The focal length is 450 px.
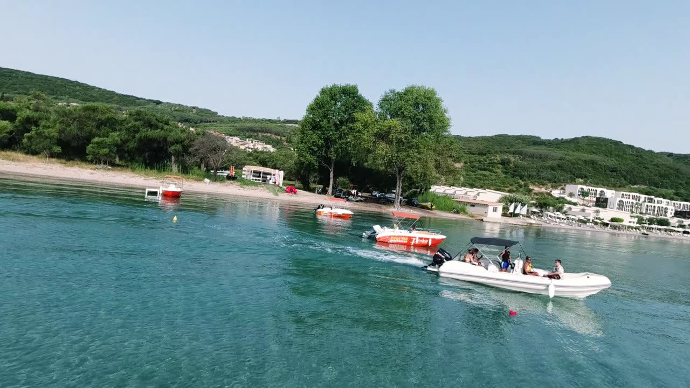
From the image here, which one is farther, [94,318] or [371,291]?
[371,291]

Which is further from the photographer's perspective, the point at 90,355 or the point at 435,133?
the point at 435,133

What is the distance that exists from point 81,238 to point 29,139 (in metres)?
47.8

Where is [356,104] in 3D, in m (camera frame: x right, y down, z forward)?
(1.80, -14.52, 72.75)

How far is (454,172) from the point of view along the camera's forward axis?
72.6 metres

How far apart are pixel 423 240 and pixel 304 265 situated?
44.9 ft

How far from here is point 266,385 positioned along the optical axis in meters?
10.6

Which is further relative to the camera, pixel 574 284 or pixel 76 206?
pixel 76 206

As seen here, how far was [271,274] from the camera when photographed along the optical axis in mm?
20812

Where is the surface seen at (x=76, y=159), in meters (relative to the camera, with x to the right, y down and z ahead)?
(-38.33, -4.97, 63.91)

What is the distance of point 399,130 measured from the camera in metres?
65.4

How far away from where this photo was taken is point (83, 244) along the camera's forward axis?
71.9ft

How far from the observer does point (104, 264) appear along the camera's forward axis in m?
19.0

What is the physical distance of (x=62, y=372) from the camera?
10.2 m

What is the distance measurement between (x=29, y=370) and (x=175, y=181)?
54792 mm

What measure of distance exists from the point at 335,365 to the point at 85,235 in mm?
18229

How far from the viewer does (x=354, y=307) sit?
17109 mm

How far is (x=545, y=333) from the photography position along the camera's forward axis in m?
16.8

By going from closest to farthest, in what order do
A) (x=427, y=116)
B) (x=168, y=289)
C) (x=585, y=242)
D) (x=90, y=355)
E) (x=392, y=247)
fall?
(x=90, y=355)
(x=168, y=289)
(x=392, y=247)
(x=585, y=242)
(x=427, y=116)

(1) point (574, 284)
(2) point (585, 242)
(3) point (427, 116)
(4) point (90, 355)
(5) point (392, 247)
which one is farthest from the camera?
(3) point (427, 116)

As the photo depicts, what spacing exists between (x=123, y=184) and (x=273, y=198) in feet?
63.9

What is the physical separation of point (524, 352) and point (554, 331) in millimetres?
3399

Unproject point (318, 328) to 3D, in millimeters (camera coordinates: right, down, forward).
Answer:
(-865, 4377, 14492)
